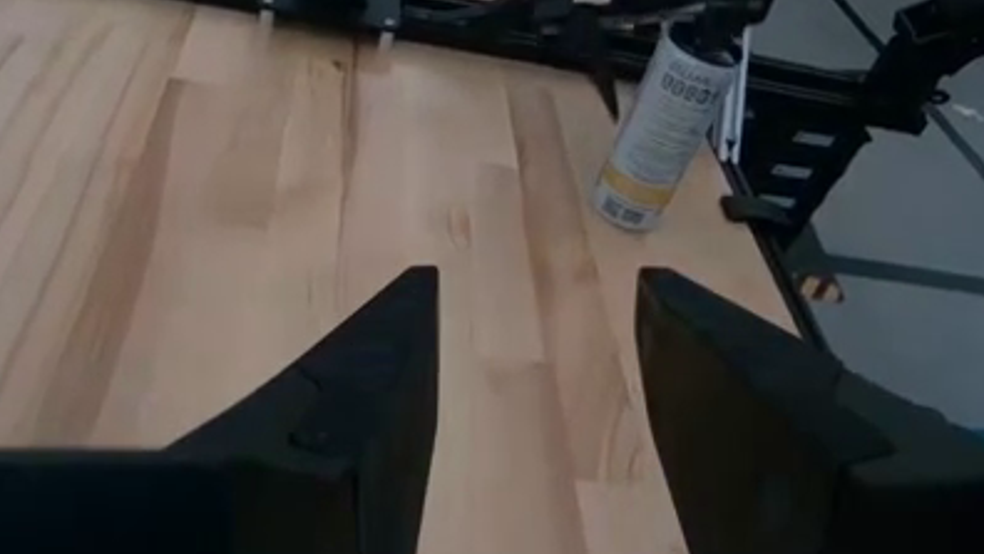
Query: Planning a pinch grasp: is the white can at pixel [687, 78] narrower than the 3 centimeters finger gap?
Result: No
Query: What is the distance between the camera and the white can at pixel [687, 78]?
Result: 21.7 inches
